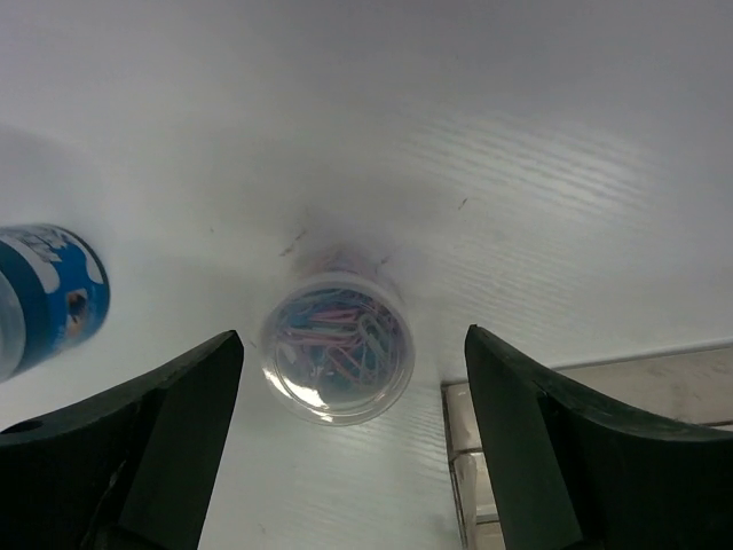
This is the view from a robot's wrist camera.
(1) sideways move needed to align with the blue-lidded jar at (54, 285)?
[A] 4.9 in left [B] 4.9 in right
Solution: A
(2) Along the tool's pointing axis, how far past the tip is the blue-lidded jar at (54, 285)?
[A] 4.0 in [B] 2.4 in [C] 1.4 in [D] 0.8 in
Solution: C
